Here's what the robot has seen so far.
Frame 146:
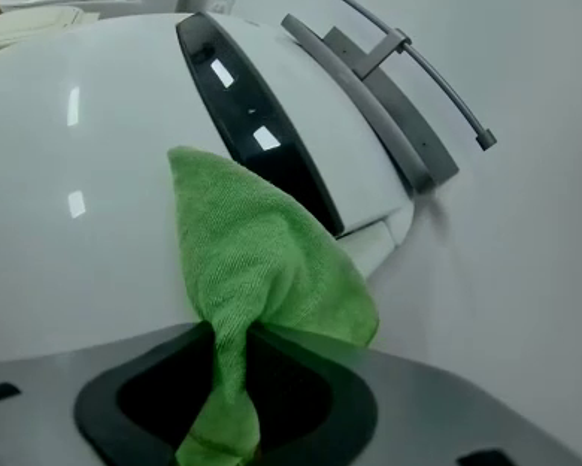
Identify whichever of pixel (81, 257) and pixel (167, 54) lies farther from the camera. That's pixel (167, 54).
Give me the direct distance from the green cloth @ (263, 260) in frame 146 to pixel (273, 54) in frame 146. I get 21.2 centimeters.
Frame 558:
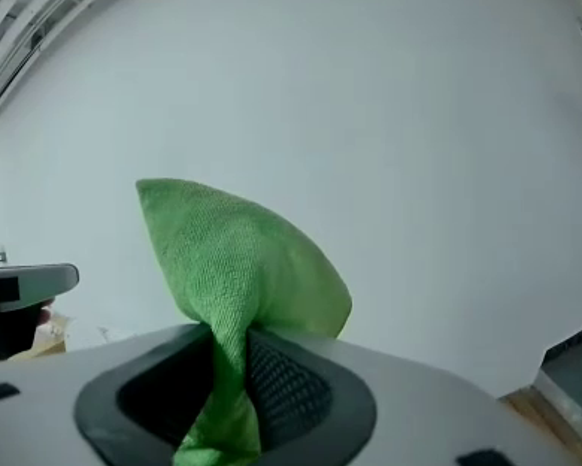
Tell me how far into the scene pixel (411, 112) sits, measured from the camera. About 67.3 centimeters from the camera.
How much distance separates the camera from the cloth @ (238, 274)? About 10.2 centimeters.
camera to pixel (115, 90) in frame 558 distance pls Roughly 74.8 centimeters from the viewpoint.
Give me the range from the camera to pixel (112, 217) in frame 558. Pixel (112, 217) in frame 558 sits about 81.6 centimeters away.
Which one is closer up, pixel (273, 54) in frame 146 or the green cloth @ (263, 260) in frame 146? The green cloth @ (263, 260) in frame 146 is in front.
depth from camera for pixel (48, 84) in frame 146 Roughly 9.7 centimeters from the viewpoint.
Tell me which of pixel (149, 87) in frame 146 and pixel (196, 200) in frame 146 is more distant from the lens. That's pixel (149, 87) in frame 146.
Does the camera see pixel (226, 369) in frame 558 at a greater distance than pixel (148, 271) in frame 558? No.
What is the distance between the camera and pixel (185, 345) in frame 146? Somewhere near 7.5 centimeters.
